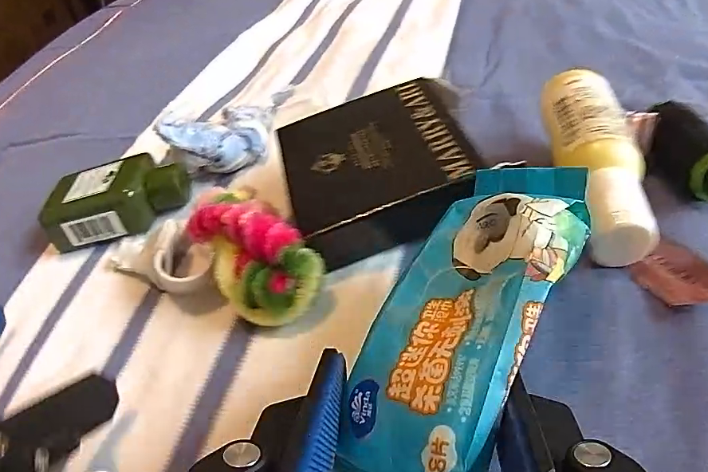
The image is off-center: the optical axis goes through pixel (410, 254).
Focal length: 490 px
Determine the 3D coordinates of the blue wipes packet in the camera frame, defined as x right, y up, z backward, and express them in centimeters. (1.4, -1.7, -10.0)
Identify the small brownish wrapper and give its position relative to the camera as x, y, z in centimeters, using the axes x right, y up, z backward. (8.8, -1.1, -13.7)
